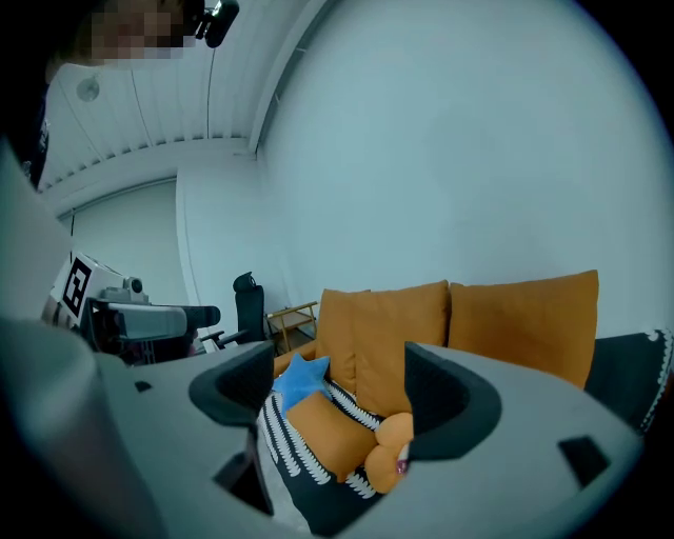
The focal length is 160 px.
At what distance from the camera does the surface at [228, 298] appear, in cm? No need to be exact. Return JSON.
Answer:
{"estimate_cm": 141}
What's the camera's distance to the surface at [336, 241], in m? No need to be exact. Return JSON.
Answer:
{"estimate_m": 0.88}
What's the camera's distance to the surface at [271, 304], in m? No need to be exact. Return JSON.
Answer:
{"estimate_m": 1.62}
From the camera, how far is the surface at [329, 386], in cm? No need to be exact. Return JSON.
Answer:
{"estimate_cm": 71}
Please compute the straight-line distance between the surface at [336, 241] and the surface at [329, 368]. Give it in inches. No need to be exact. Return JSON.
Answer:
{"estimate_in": 27}
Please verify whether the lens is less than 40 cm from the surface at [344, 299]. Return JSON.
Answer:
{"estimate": false}
